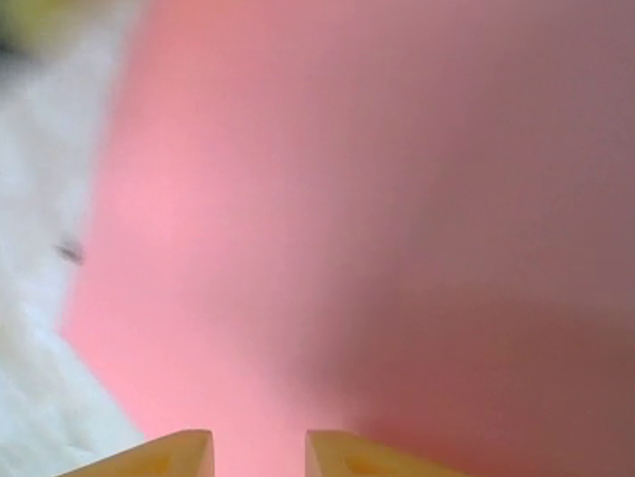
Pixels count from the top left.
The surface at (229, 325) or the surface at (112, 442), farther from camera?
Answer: surface at (112, 442)
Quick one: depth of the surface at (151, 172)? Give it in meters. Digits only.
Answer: 0.125
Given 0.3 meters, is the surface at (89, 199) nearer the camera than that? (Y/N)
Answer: Y.
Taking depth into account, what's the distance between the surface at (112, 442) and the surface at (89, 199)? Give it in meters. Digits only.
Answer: 0.066
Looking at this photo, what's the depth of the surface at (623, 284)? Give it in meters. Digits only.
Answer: 0.077
